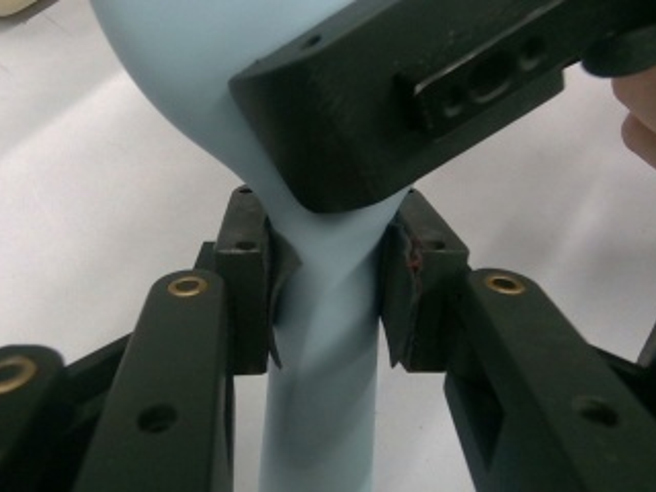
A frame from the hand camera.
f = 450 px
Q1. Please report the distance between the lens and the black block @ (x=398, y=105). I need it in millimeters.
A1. 56 mm

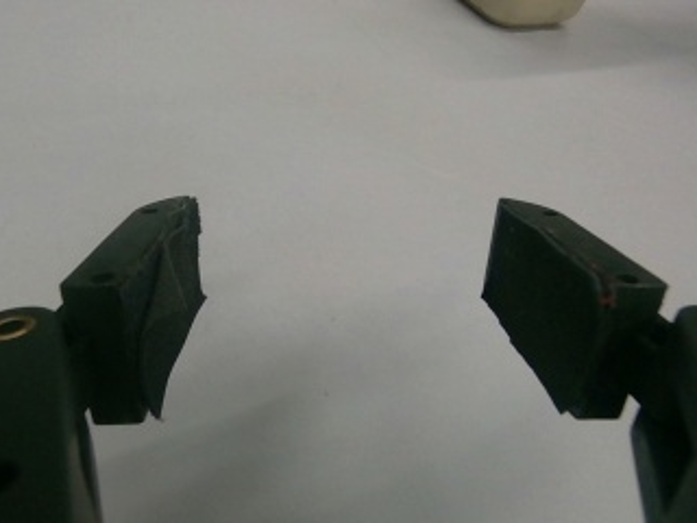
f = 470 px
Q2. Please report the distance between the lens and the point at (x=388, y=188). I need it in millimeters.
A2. 195 mm

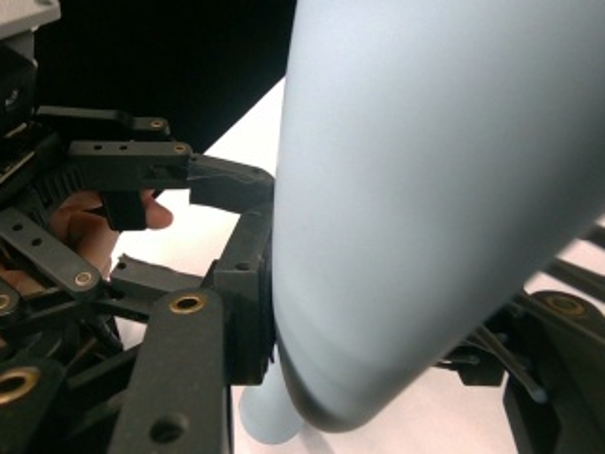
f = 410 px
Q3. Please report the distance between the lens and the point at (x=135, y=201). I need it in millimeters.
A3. 204 mm

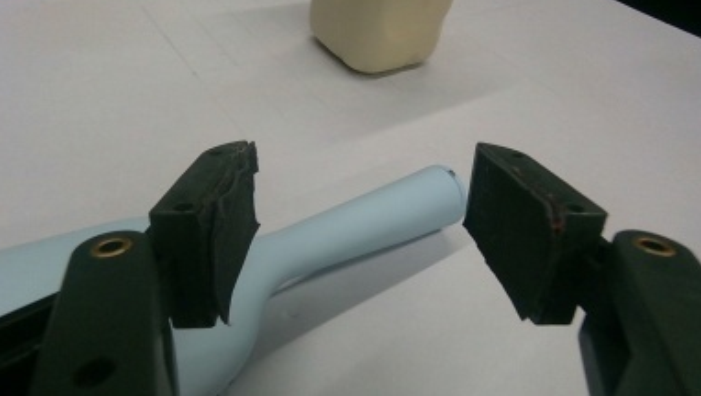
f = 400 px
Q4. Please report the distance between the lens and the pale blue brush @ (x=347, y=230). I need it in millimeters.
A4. 160 mm

